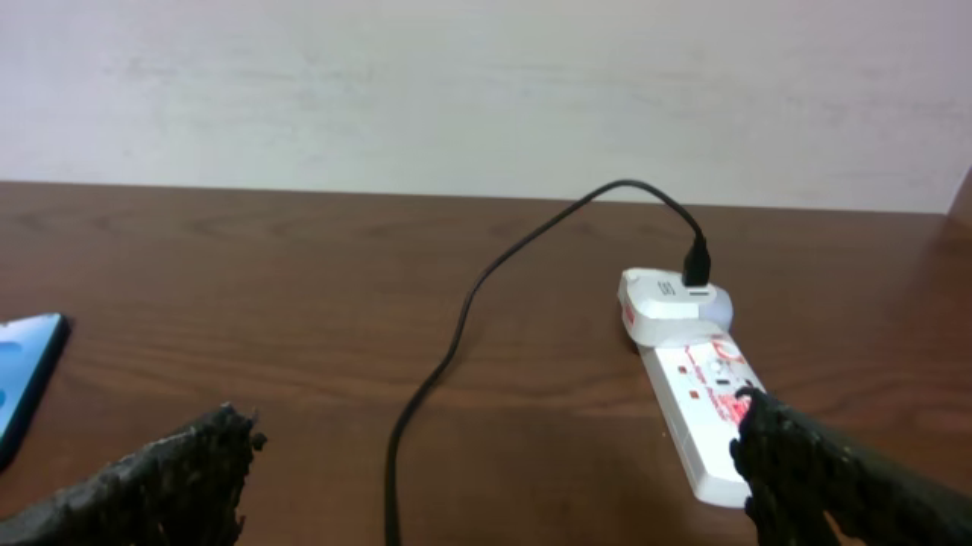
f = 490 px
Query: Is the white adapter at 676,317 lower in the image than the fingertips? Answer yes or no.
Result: no
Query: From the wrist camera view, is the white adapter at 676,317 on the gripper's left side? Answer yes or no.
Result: no
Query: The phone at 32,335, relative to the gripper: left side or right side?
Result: left
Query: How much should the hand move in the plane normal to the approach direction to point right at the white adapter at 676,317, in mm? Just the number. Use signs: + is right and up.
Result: 129, -94
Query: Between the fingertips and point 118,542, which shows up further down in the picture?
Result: point 118,542
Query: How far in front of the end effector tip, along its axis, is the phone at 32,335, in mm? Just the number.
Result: 230
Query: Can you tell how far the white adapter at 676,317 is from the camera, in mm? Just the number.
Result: 328
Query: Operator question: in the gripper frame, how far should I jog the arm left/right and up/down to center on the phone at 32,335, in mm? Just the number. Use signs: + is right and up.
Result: -329, -120
